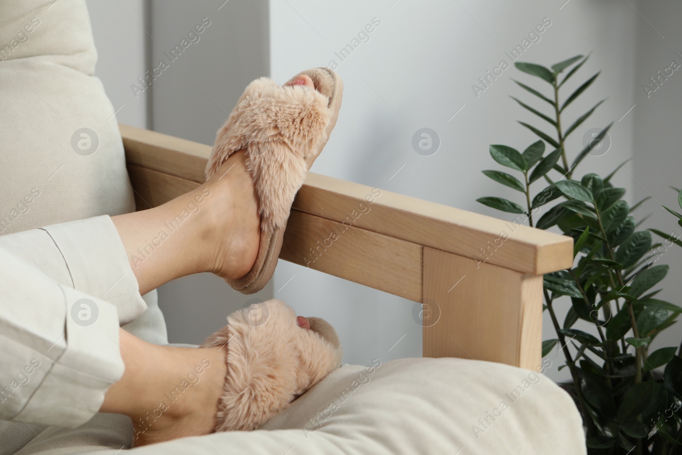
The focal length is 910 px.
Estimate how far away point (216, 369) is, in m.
0.882
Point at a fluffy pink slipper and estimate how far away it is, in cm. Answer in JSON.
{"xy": [278, 152], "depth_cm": 98.0}
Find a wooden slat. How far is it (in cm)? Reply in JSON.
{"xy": [386, 207], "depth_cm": 89.5}
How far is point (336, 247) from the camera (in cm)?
95.3
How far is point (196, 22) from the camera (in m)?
1.385
